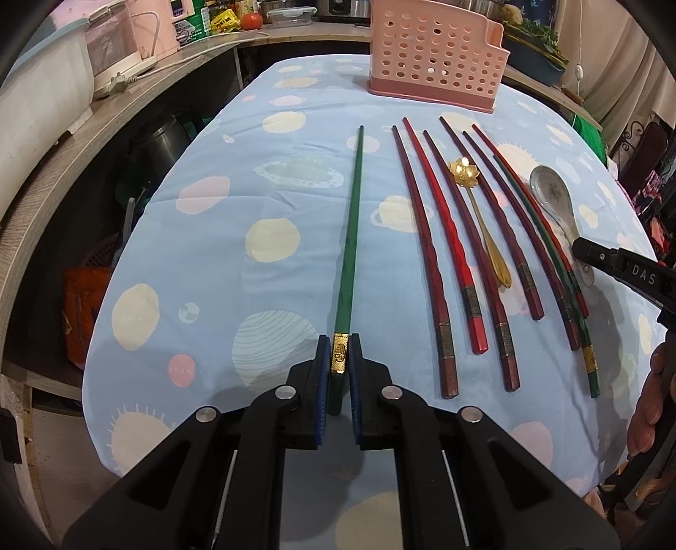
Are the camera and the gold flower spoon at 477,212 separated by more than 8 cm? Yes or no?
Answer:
yes
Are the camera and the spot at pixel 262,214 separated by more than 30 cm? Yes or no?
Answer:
no
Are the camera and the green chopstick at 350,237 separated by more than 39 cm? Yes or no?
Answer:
no
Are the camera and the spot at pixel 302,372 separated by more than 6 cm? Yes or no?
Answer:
yes
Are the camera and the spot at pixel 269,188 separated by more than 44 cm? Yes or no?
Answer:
no
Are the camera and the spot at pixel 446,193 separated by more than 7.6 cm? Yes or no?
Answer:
yes
